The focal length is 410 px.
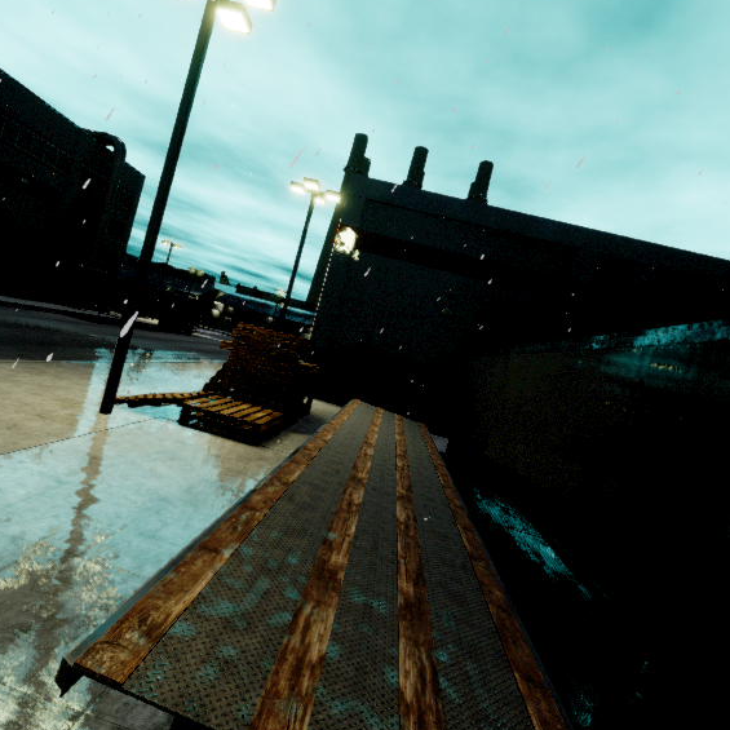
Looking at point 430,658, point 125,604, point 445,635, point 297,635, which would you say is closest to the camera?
point 125,604

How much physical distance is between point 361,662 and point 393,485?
9.65 ft

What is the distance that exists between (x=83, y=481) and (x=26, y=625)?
2.91m

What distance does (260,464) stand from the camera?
855 cm

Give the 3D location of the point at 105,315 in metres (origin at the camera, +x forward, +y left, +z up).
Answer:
(38.16, 24.03, 4.57)

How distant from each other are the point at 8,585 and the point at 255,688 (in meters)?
3.43

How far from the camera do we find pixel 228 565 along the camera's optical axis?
2317 millimetres

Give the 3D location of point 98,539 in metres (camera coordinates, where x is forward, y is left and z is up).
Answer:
(4.66, 2.96, -1.93)

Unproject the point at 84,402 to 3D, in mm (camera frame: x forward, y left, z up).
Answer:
(9571, 6464, -855)

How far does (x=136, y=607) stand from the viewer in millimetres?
1787

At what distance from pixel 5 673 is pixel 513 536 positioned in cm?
849

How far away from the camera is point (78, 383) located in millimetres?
11172

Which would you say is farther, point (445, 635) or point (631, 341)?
point (631, 341)

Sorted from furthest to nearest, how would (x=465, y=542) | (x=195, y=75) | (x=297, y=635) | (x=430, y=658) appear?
1. (x=195, y=75)
2. (x=465, y=542)
3. (x=430, y=658)
4. (x=297, y=635)

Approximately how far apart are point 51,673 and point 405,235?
19166 millimetres

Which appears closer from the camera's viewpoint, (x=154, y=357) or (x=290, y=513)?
(x=290, y=513)

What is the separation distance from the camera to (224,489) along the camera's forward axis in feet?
22.6

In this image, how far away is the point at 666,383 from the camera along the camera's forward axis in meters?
3.96

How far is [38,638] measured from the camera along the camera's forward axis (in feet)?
10.6

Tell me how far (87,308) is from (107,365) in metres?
32.0

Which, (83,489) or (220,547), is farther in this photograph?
(83,489)

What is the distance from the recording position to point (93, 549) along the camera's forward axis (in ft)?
14.6

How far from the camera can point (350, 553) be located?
2.94 m
